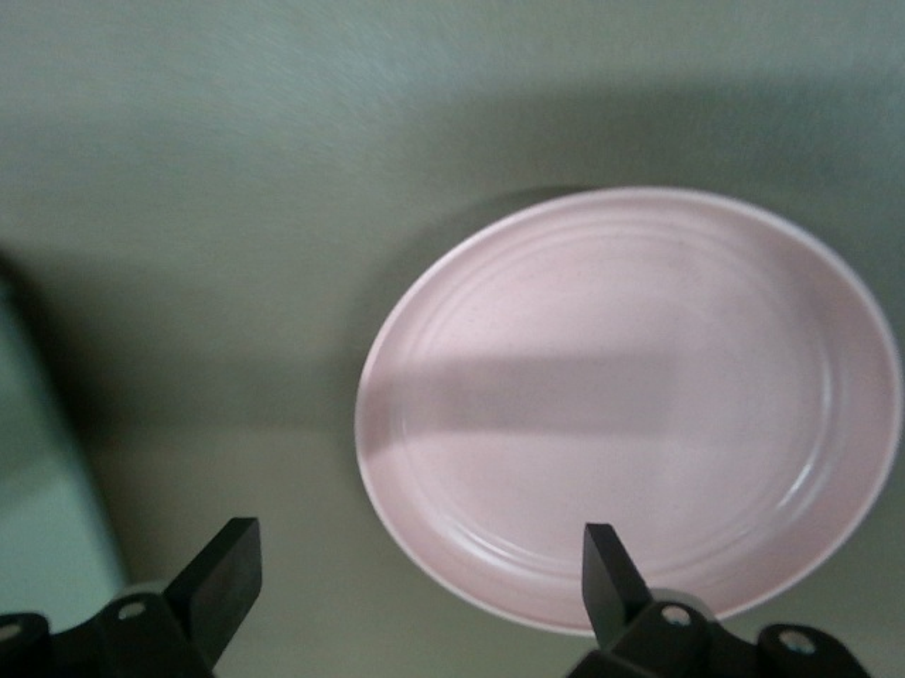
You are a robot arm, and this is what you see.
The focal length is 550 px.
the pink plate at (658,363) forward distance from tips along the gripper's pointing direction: 5.7 cm
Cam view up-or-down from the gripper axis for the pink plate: up
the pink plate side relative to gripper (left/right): right
